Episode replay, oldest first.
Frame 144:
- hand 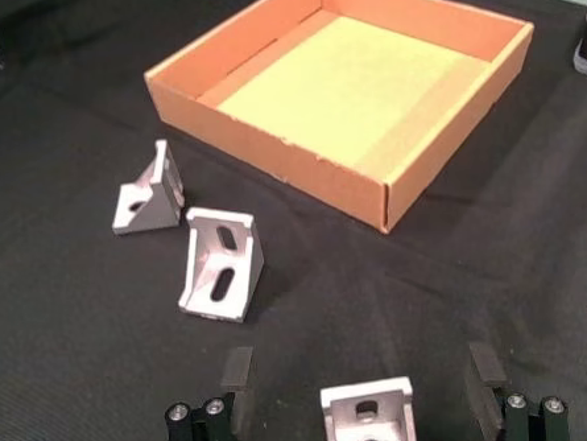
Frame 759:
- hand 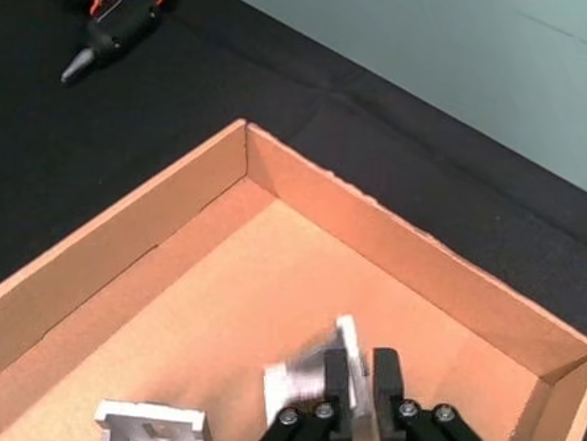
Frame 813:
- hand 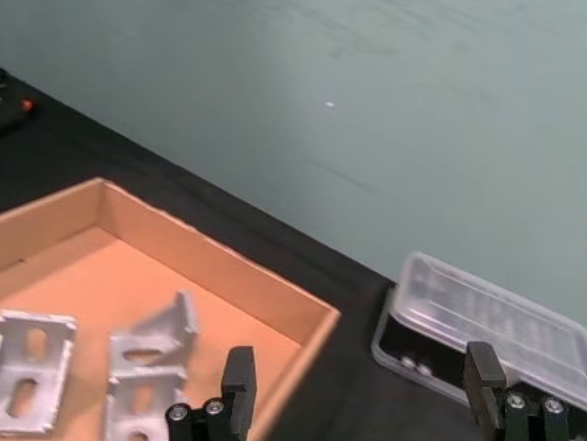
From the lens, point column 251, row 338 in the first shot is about 26.9 cm away.
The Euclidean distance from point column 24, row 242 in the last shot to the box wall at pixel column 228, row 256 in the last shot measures 13.0 cm.
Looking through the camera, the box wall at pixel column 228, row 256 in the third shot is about 36.4 cm away.
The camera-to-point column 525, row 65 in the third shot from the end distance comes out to 39.7 cm.
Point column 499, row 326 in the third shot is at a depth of 37.0 cm.
